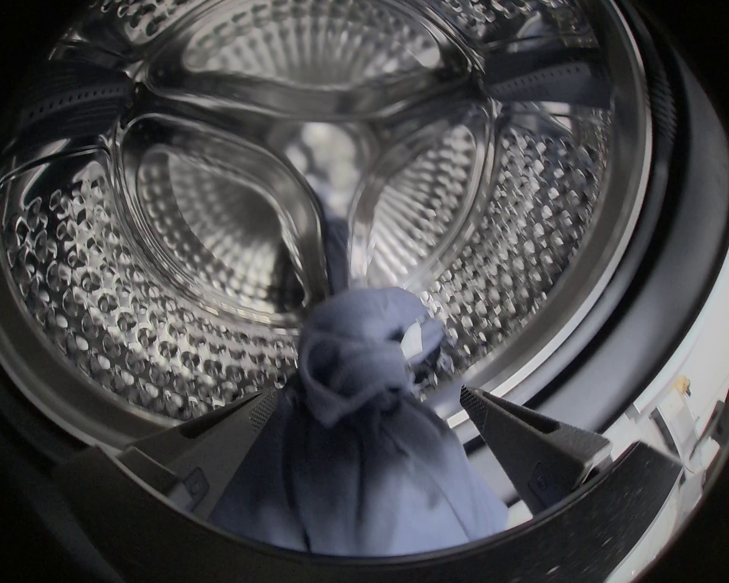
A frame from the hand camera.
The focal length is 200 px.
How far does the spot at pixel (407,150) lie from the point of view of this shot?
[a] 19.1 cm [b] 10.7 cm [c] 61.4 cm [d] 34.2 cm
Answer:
[a] 19.1 cm
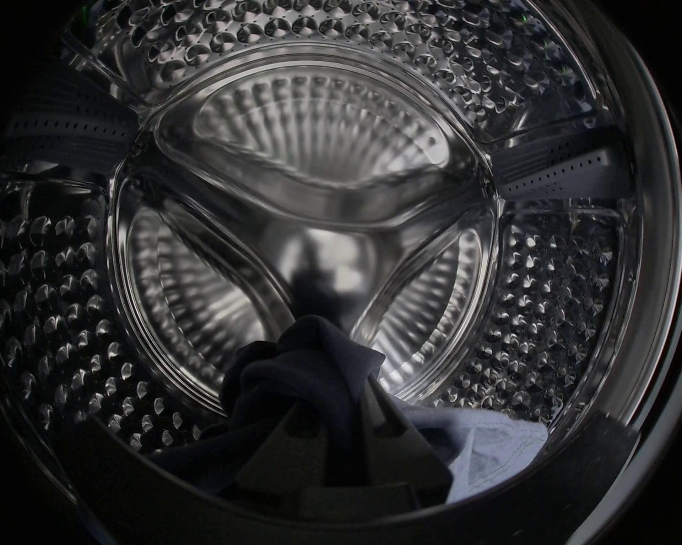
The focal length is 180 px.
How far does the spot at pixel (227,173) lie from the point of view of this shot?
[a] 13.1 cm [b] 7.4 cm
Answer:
[a] 13.1 cm
